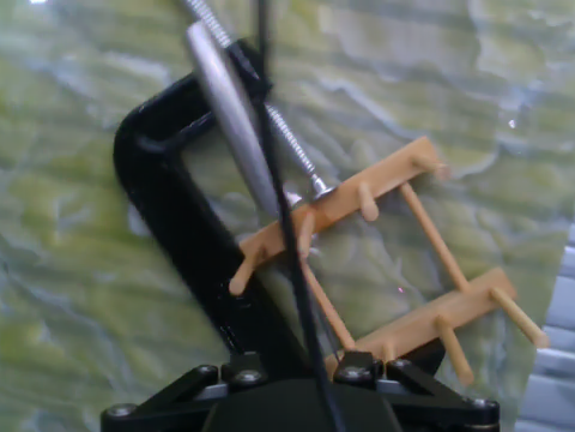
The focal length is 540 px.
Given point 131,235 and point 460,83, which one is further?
point 131,235

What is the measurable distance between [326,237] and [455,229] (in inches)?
3.82

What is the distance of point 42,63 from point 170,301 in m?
0.20

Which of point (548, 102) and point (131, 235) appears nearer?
point (548, 102)

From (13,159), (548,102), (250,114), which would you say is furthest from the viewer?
(13,159)

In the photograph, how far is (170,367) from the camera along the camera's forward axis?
43.4cm

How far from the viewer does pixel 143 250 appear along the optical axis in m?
0.42

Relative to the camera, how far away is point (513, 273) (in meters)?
0.40

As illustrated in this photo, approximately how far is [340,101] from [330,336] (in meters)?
0.18

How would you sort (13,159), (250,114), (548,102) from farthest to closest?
(13,159) → (548,102) → (250,114)

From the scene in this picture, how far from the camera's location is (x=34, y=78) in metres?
0.41

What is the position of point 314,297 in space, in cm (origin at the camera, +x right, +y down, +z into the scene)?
(2.0, 6.1, 40.6)

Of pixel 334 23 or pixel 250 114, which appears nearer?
pixel 250 114

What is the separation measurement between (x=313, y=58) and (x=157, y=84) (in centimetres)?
11.5

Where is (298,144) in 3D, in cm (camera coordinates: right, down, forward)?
(0.8, -5.3, 40.0)

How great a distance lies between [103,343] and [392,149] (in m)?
0.27

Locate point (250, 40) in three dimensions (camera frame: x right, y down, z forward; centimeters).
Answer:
(-2.6, -12.6, 39.0)

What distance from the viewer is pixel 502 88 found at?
15.08 inches

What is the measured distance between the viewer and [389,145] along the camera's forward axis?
39.5cm

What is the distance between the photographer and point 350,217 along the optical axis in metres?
0.41

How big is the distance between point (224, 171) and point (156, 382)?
0.18 metres

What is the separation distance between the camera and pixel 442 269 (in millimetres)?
405

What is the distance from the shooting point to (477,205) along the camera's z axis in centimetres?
39.7
